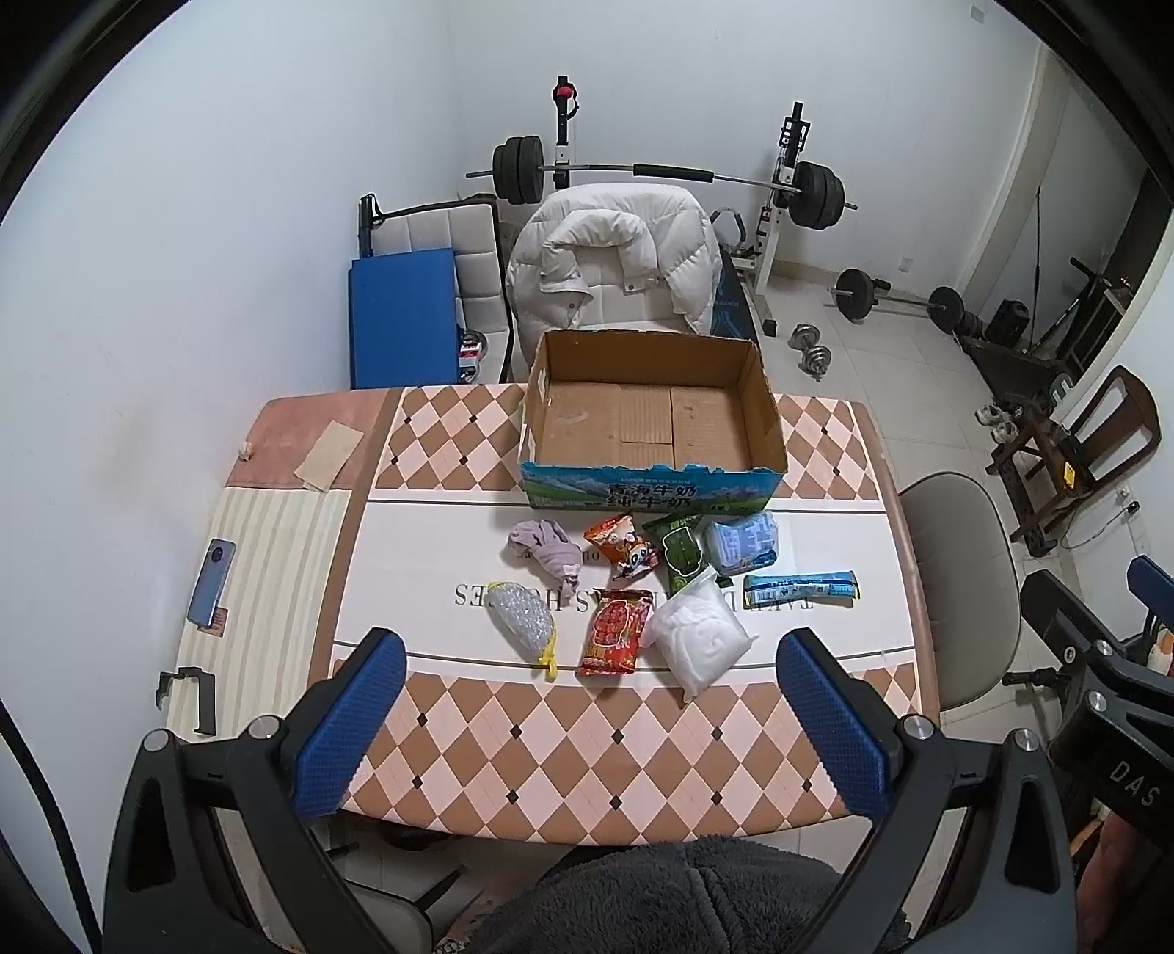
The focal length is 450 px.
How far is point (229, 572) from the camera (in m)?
0.599
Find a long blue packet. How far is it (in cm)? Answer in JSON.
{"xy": [799, 589], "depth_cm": 58.3}
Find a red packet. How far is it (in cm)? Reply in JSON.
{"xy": [614, 630], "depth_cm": 53.0}
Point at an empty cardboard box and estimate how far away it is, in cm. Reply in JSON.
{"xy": [650, 422], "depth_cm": 72.4}
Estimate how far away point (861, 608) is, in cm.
57.6
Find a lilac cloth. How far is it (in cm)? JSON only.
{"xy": [547, 551], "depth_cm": 59.3}
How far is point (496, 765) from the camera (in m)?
0.487
